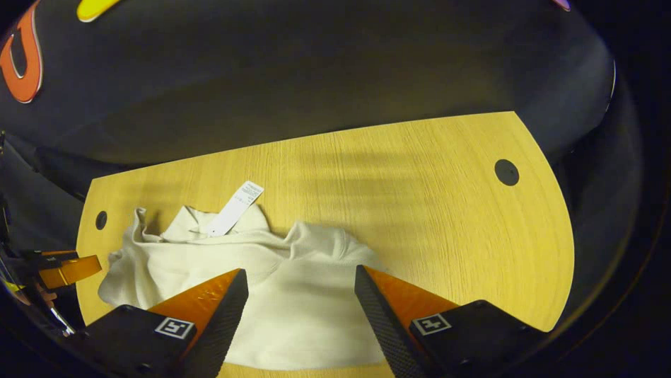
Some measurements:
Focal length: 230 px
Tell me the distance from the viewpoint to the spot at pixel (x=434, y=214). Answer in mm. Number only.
307
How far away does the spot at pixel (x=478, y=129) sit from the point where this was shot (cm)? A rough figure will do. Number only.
38
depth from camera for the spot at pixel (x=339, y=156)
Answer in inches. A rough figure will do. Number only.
14
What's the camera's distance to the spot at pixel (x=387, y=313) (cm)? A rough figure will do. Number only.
9
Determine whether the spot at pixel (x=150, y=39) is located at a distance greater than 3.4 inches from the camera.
Yes
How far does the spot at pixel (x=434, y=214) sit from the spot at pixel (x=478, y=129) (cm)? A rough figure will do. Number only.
23
